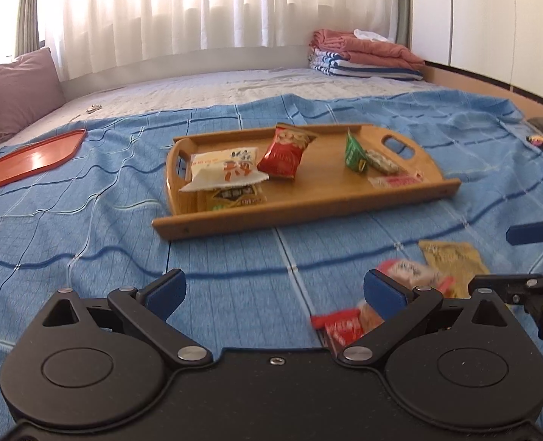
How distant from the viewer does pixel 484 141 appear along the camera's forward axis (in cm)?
52.5

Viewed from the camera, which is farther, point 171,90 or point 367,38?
point 367,38

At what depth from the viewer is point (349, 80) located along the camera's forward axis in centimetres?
114.6

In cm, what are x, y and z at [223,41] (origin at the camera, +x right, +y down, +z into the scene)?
(-27.3, -99.2, 133.2)

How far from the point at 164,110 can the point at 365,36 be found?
1253mm

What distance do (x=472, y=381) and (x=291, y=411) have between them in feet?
0.131

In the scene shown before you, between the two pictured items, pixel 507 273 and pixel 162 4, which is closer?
pixel 507 273

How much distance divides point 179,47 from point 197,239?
4.873 ft

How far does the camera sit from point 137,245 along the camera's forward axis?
0.852ft

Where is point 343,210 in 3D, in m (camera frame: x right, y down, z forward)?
(0.077, -0.010, 0.297)

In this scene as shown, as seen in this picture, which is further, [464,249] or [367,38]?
[367,38]

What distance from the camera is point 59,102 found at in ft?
3.778

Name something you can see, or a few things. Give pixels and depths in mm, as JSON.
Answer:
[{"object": "white packet", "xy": [223, 170], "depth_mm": 297}, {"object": "red bag", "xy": [285, 151], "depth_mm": 350}, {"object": "dark flat packet", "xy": [237, 197], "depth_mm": 306}]

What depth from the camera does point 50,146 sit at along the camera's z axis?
21.74 inches

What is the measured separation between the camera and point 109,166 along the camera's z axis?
41.5 centimetres

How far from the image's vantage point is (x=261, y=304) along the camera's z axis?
210mm

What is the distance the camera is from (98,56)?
118.6cm

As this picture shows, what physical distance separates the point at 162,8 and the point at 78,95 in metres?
0.709
